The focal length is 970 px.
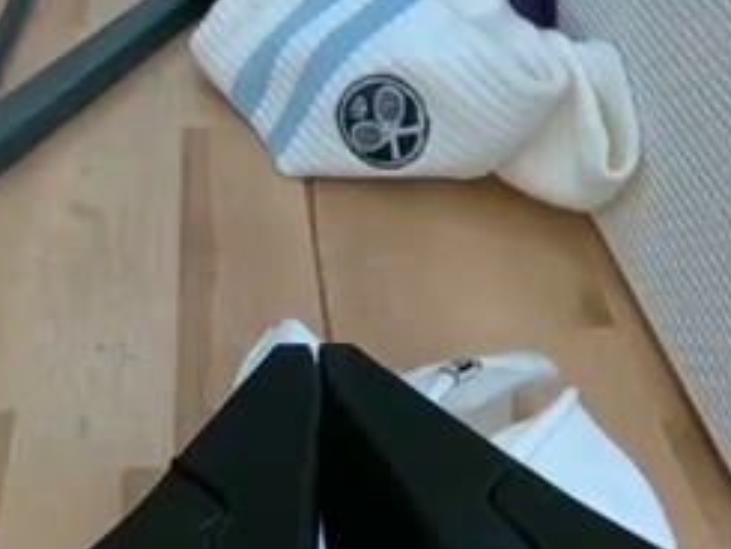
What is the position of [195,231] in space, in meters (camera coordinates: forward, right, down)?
(0.326, -0.059, -0.015)

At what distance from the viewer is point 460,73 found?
313 mm

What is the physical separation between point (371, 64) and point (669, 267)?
0.116m

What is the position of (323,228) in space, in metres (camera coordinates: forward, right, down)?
(0.332, -0.015, -0.016)

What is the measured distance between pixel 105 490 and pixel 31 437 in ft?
0.093

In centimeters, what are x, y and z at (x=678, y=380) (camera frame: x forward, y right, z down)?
(29.1, 8.8, 3.0)

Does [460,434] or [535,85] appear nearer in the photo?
[460,434]

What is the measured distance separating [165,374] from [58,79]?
0.511 feet

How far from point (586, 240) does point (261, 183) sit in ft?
0.373

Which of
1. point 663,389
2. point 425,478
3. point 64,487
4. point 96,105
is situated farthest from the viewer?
point 96,105

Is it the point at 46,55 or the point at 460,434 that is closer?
the point at 460,434

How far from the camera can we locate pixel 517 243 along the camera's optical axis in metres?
0.332

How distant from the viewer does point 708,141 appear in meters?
0.249

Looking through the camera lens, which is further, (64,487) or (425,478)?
(64,487)

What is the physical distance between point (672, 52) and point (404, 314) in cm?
10.7

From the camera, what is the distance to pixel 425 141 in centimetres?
32.7

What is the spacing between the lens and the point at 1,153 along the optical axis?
340 mm

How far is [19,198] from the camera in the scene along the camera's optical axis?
33.1 cm

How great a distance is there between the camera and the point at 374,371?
0.098m

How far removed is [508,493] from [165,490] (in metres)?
0.025

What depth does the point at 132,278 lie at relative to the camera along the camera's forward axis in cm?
30.6

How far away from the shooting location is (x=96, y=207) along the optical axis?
13.04 inches

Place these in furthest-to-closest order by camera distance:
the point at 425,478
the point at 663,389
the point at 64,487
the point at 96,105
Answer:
the point at 96,105
the point at 663,389
the point at 64,487
the point at 425,478
